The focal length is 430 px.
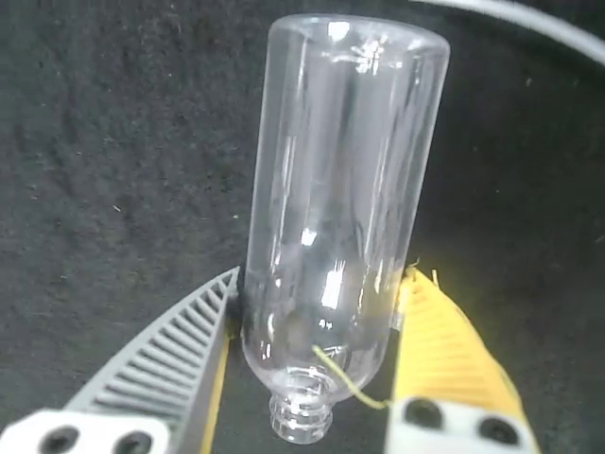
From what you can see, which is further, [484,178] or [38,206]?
[38,206]

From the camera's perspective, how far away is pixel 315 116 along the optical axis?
10.1cm

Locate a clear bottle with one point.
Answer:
(339, 188)

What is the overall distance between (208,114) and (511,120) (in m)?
0.098

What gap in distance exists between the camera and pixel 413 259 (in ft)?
0.499

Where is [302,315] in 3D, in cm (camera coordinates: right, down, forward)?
(0.3, 2.4, 11.0)

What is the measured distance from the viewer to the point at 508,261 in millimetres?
147

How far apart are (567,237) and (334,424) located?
11.4 cm

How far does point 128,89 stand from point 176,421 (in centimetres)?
11.3

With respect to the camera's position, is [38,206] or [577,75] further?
[38,206]

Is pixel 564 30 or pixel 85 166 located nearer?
pixel 564 30

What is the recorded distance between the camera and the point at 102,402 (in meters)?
0.080

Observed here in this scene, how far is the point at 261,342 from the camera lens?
0.115 meters

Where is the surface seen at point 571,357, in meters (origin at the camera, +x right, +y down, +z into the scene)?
(0.100, 0.049, 0.154)

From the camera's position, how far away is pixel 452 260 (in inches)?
5.91

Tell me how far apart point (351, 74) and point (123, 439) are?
8.5 cm

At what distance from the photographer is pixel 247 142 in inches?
5.83

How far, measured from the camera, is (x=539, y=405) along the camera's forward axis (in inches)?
6.33
